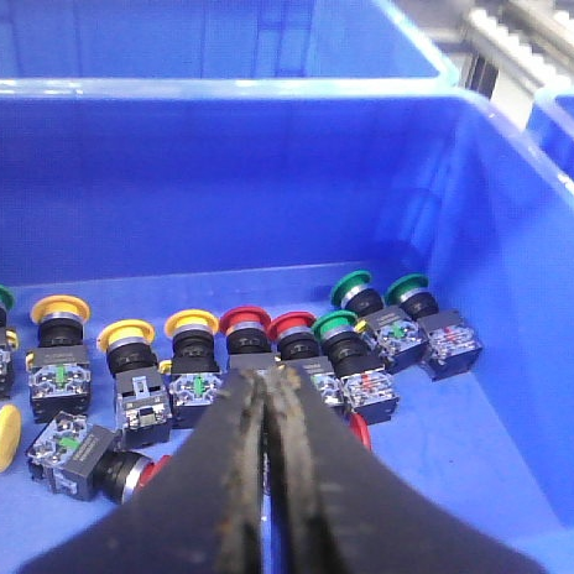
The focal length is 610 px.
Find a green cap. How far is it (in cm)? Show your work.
Pixel: (361, 277)
Edge pixels: (330, 300), (366, 271)
Size in pixels = sqrt((366 - 330)**2 + (300 - 271)**2) = 46 px
Actual size ~ 3.5 cm
Distance from the camera = focal length * actual size / size in pixels = 610 * 3.5 / 46 = 46.4 cm
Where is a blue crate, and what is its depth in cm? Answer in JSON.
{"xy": [152, 201], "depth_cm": 44.5}
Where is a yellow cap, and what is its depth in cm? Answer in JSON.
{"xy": [4, 433], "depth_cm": 34.6}
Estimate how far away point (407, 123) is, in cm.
44.9
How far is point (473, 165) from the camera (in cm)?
44.4
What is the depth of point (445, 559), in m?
0.058
